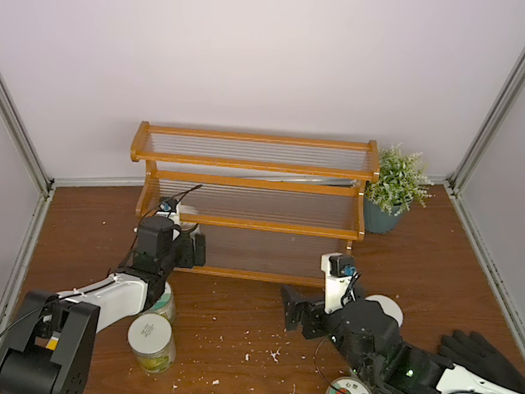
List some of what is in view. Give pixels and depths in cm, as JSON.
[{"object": "small potted green plant", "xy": [402, 185], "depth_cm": 98.1}]
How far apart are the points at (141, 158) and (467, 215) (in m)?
0.916
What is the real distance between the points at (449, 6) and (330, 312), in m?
1.063
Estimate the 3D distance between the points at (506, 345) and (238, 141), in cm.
71.5
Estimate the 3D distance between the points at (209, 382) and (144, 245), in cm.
32.5
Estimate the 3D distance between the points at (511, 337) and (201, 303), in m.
0.681
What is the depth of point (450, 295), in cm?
100.9
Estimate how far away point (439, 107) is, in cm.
107.3
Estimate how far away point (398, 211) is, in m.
1.011
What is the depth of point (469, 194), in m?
1.232
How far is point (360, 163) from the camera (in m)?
0.932
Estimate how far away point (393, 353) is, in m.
0.589
